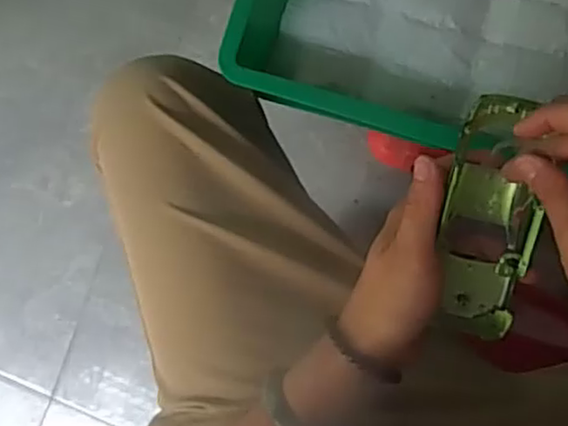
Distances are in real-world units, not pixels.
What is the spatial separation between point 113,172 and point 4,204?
722 millimetres

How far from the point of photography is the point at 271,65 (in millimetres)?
573

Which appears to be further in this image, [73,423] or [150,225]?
[73,423]

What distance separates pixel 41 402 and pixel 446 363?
851 millimetres

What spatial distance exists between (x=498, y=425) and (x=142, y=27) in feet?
2.820

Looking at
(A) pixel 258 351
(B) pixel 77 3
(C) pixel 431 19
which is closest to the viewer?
(A) pixel 258 351

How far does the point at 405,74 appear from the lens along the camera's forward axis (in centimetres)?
53.9

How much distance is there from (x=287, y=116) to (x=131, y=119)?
0.512 metres

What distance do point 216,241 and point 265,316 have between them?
0.063m

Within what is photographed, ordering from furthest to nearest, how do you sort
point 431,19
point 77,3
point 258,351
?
point 77,3 > point 431,19 > point 258,351

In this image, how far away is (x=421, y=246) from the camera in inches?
13.32

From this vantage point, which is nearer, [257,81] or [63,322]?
[257,81]

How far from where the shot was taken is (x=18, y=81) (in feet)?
3.721

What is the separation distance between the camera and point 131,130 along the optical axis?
50.2 centimetres

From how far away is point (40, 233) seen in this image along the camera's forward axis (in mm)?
1118

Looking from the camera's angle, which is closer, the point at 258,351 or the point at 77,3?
the point at 258,351

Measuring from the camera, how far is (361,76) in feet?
1.812

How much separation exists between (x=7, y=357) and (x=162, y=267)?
0.764 m

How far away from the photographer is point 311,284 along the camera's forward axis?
48.4cm

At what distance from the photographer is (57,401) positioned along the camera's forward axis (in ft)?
3.594

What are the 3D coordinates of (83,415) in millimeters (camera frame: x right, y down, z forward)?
(-318, 321, 1092)

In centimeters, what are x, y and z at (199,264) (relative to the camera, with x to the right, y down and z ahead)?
(-5.9, 3.6, 48.0)

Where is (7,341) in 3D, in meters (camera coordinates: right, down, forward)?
(-0.453, 0.210, 1.130)
